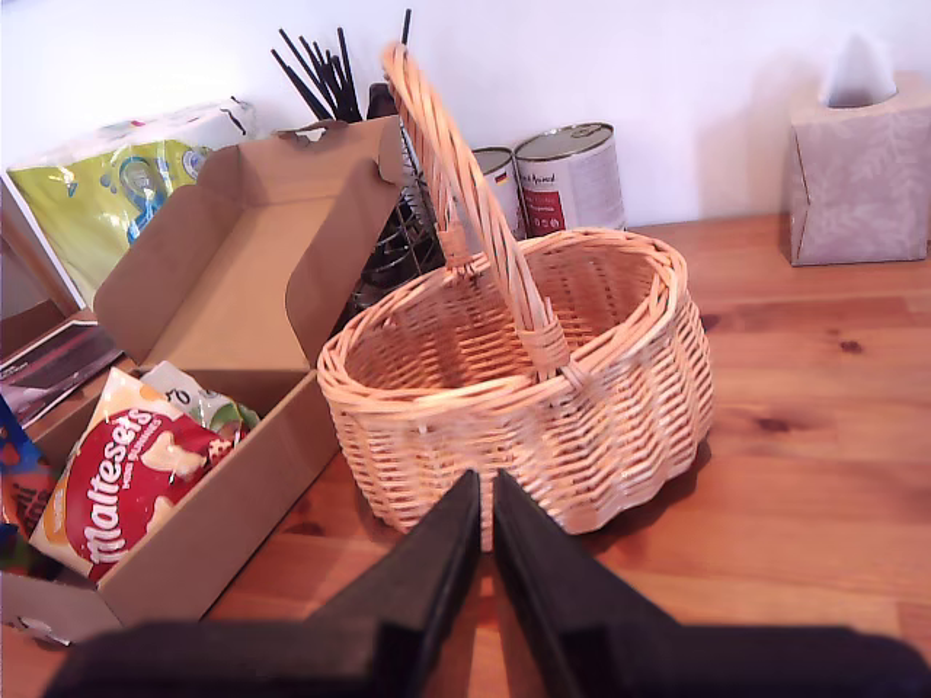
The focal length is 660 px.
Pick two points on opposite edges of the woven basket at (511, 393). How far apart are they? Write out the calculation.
Physical span ≈ 19.7 cm
Edge pixels: (398, 288), (709, 356)
Apparent span = √((709 - 398)² + (356 - 288)²) = 318 px
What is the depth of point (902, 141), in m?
0.480
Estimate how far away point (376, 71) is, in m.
0.722
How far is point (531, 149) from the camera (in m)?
0.658
